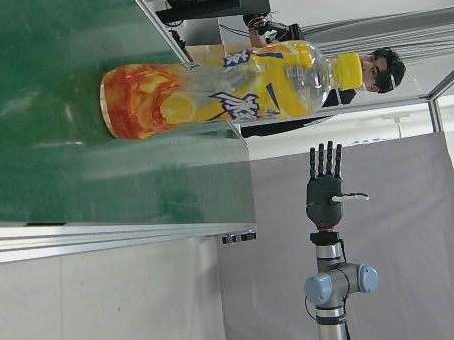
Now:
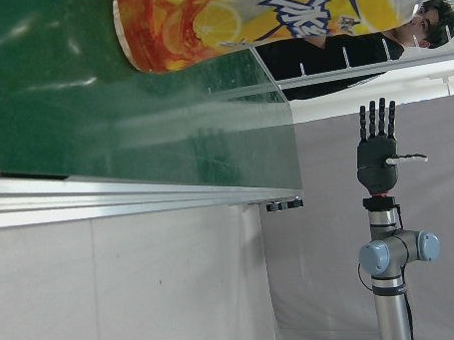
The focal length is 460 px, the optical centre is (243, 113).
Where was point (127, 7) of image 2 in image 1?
[111, 93]
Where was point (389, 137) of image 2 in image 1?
[336, 176]
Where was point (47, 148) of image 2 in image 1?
[56, 203]
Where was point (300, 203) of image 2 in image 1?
[254, 236]
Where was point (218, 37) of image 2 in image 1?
[178, 117]
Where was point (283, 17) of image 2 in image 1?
[226, 106]
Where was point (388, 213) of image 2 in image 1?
[333, 248]
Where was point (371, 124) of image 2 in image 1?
[320, 164]
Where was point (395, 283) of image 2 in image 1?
[337, 313]
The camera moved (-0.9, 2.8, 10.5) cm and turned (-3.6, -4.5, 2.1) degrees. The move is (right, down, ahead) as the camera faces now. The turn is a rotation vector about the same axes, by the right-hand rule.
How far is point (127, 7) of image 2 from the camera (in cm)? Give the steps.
In image 1: (111, 93)
Lens distortion: small
Corrected for the turn = (111, 93) rotated by (3.6, 4.5, -2.1) degrees = (148, 69)
Disparity in y = 69 − 7 = 62 px
Pixels from centre = 69 − 113 = -44 px
Depth = (focal length × move down − pixels from centre × move ahead) / disparity = (460 × 2.8 − (-44) × 10.5) / 62 = (1288 − (-462)) / 62 = 1750 / 62 = 28.2 cm
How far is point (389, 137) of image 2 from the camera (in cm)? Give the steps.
In image 1: (336, 176)
Lens distortion: small
Corrected for the turn = (336, 176) rotated by (3.6, 4.5, -2.1) degrees = (375, 144)
Disparity in x = 375 − 389 = -14 px
Pixels from centre = 375 − 243 = 132 px
Depth = (focal length × move right − pixels from centre × move ahead) / disparity = (460 × (-0.9) − 132 × 10.5) / (-14) = (-414 − 1386) / (-14) = -1800 / (-14) = 128.6 cm
